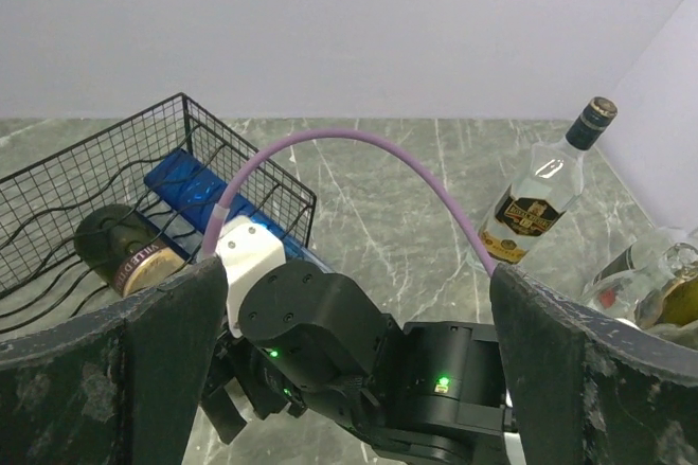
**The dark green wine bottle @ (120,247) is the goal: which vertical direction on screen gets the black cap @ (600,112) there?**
Down

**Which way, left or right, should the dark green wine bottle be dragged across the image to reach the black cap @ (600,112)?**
Right

